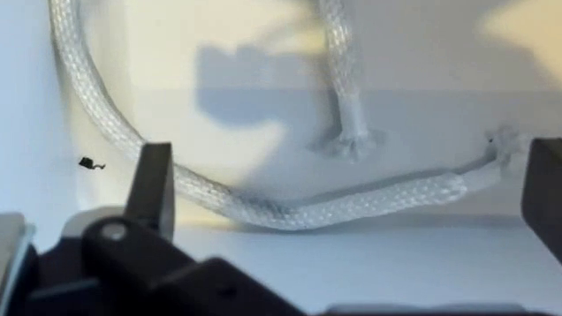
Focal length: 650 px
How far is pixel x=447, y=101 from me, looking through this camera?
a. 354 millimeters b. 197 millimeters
a

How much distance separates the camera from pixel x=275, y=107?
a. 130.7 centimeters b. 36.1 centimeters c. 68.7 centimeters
b

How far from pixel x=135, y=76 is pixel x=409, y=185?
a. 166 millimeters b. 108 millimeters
a

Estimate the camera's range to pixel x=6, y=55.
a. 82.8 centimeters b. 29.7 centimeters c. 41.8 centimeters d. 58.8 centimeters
b

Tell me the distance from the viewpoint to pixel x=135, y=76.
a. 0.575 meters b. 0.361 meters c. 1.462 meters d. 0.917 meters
b

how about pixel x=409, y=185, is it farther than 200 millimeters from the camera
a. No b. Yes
b

